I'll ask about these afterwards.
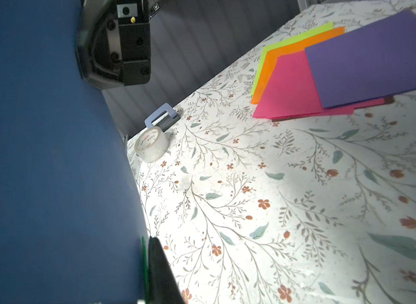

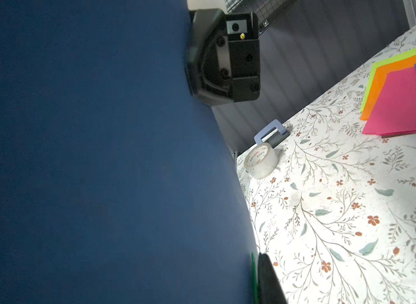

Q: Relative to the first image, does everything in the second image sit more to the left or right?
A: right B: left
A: A
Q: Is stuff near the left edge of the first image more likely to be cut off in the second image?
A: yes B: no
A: B
